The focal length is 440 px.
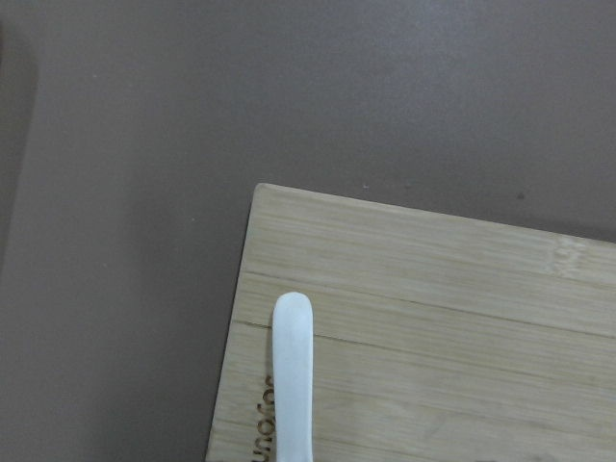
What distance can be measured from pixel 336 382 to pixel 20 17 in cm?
23.4

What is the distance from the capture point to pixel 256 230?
20.2 cm

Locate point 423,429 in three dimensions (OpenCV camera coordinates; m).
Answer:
(0.051, 0.089, 0.199)

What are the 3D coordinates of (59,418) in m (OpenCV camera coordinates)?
(-0.123, 0.093, 0.218)

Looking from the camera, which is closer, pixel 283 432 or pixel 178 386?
pixel 283 432

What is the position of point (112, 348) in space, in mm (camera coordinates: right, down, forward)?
(-96, 58, 218)

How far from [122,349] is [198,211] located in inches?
3.04

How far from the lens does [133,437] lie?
0.22 m

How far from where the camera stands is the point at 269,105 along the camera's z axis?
21.8cm

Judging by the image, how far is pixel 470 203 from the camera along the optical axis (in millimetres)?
216

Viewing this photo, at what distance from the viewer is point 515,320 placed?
0.20 meters

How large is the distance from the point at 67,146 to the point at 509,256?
216 mm

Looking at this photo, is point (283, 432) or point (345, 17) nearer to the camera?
point (283, 432)

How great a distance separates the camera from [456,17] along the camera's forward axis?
0.22 metres

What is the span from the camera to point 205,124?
0.22 m

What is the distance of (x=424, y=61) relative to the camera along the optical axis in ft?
0.71

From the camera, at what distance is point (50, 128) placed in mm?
219

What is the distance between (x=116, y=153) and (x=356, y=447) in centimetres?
17.9

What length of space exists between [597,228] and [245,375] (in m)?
0.18

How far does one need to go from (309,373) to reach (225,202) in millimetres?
90
